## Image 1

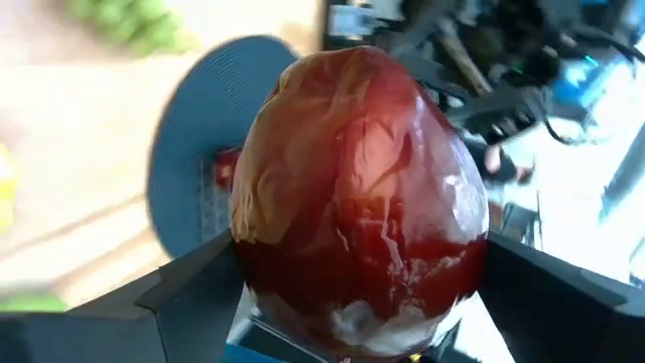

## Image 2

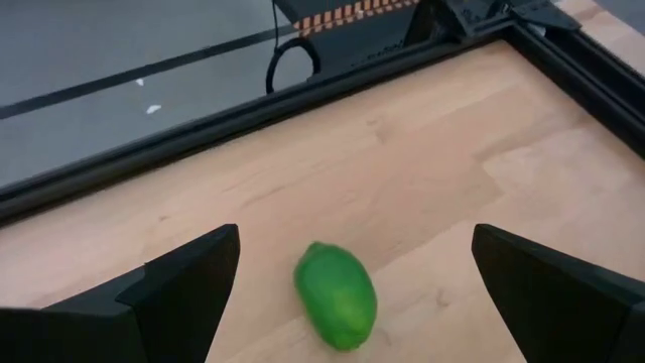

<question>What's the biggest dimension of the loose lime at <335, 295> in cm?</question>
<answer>~6.7 centimeters</answer>
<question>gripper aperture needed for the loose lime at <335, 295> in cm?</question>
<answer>~4.3 centimeters</answer>
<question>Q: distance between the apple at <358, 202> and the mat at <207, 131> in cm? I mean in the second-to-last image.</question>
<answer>~38.9 centimeters</answer>
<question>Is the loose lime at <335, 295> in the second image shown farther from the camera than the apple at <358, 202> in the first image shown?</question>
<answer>Yes</answer>
